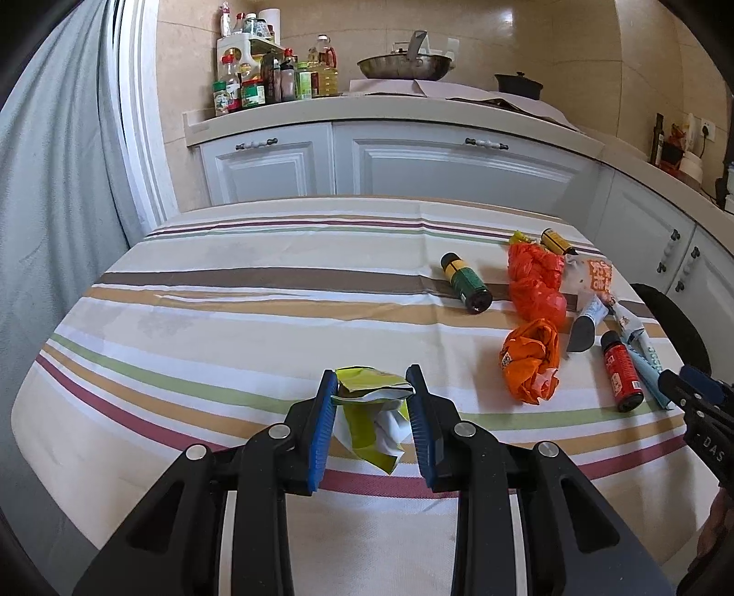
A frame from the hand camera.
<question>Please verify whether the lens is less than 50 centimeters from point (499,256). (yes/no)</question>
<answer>yes</answer>
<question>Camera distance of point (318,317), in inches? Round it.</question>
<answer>9 inches</answer>
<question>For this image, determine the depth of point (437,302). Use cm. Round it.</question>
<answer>23 centimeters</answer>
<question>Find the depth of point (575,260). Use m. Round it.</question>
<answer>0.24 meters</answer>
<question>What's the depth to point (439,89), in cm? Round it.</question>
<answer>57 centimeters</answer>
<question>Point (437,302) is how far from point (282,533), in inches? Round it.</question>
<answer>8 inches</answer>
